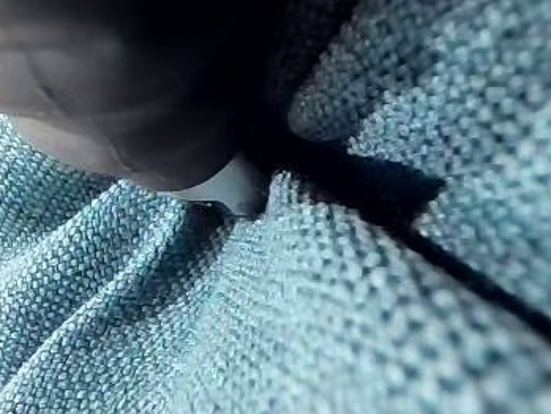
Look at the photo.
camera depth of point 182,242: 9.1 cm
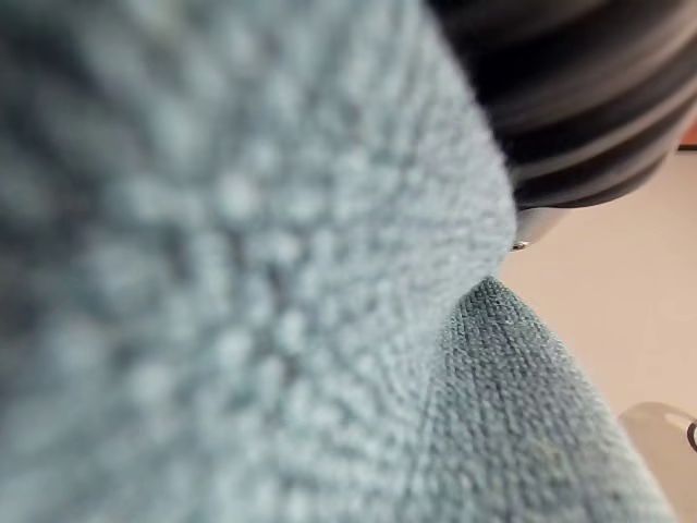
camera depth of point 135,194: 4.6 cm
